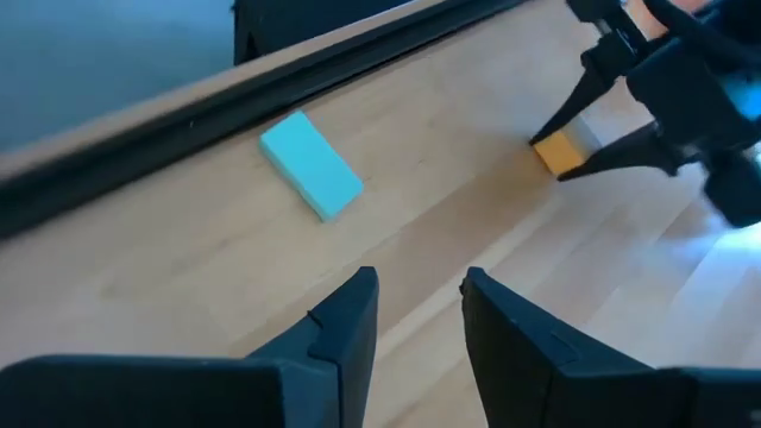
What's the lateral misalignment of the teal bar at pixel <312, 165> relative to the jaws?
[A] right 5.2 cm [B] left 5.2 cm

B

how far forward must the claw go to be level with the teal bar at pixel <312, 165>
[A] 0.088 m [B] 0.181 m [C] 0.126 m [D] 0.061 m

C

